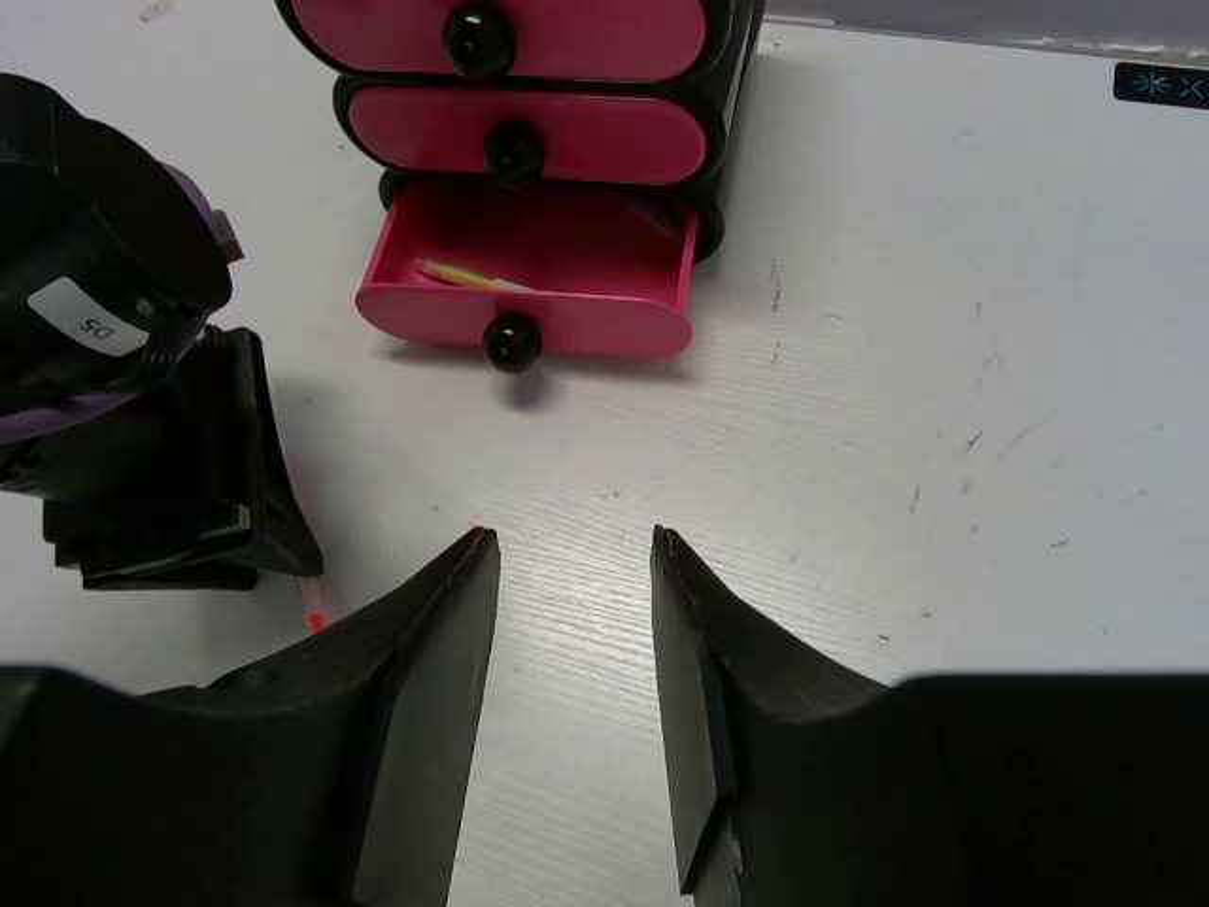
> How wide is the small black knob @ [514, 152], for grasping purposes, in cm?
2.8 cm
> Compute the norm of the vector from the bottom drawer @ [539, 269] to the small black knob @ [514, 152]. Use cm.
8.8 cm
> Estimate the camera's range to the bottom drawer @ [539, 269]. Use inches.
16.8 in
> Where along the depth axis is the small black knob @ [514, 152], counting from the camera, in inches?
13.6 in
